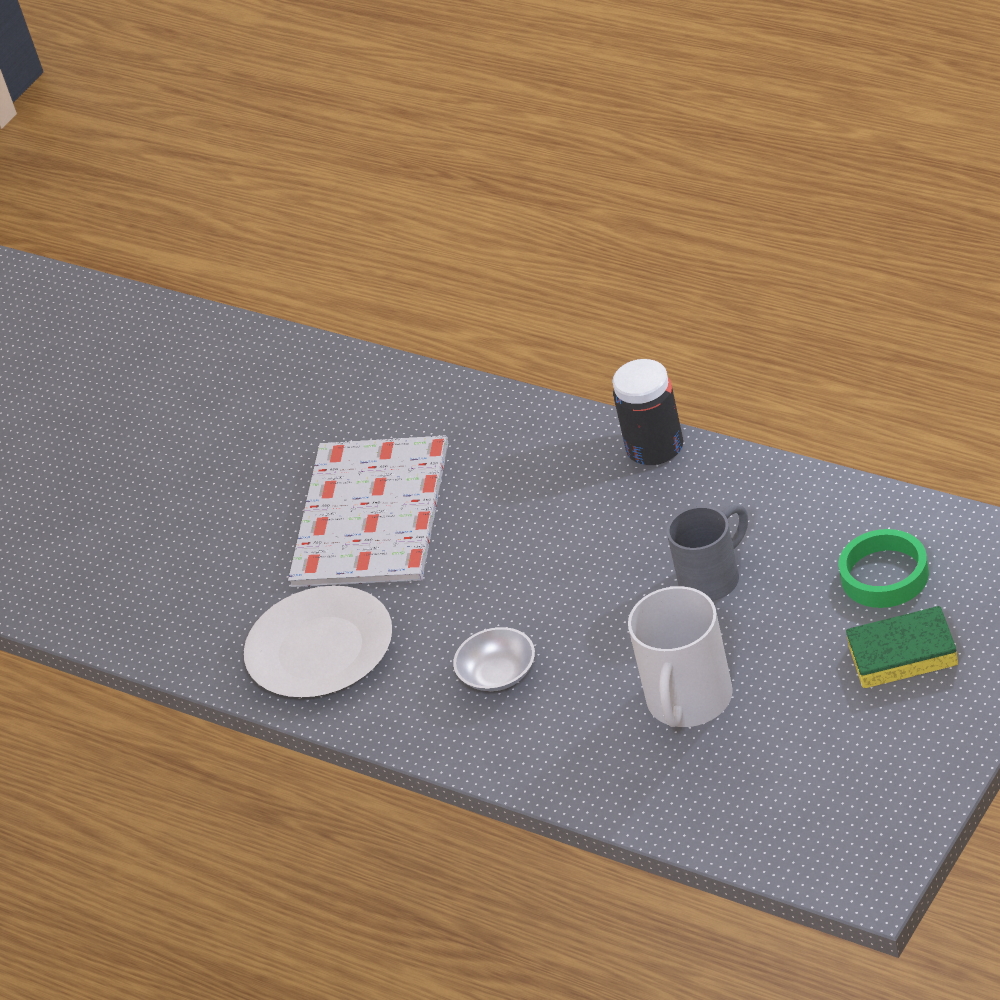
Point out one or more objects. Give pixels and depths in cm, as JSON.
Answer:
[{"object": "mug", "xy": [680, 656], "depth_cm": 322.7}, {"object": "jar", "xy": [647, 412], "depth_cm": 353.0}]

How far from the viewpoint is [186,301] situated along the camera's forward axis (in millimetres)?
3969

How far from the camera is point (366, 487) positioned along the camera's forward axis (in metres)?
3.641

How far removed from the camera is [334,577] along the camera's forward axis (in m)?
3.545

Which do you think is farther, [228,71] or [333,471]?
[228,71]

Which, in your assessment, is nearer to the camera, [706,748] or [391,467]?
[706,748]

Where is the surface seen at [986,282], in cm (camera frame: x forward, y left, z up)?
(481.8, -72.9, 32.6)

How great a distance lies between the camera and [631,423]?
354.7cm

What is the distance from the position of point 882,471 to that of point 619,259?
0.669 metres

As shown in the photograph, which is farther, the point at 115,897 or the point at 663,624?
the point at 115,897

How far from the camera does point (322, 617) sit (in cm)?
351.4

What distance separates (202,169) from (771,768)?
2453 mm

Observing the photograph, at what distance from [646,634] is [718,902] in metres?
0.853

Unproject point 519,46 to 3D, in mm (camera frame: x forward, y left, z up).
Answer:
(5490, -33, 775)

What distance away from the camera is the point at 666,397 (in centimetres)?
353.3

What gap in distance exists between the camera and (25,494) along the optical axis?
376.5 centimetres

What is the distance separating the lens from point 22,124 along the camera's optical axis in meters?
5.612

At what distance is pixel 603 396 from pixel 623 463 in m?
1.203
